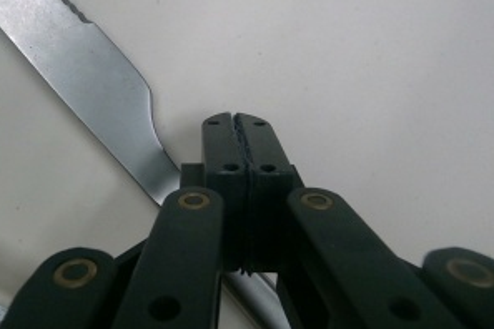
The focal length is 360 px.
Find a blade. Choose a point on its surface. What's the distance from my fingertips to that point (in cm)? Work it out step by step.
Where the fingertips would meet: pixel (240, 166), depth ~ 11.2 cm
Blade: pixel (64, 58), depth ~ 10.1 cm
Ahead = object depth - fingertip depth = 10.1 - 11.2 = -1.1 cm
Right of the fingertips ~ -5.0 cm
Down from the fingertips ~ -3.0 cm
Straight-line distance = sqrt(ahead**2 + right**2 + down**2) = sqrt((-1.1)**2 + (-5.0)**2 + (-3.0)**2) = 5.9 cm
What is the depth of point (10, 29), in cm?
9.7
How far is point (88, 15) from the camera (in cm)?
10.3
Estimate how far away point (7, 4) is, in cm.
9.7
